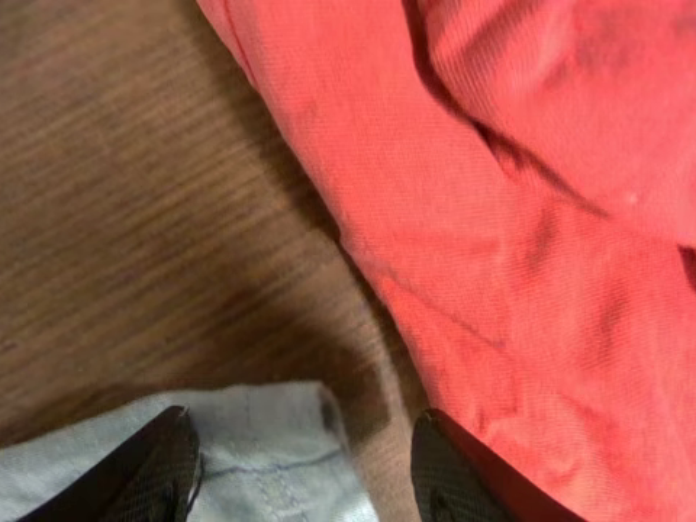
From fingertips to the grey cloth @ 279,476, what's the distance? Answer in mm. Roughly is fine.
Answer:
16 millimetres
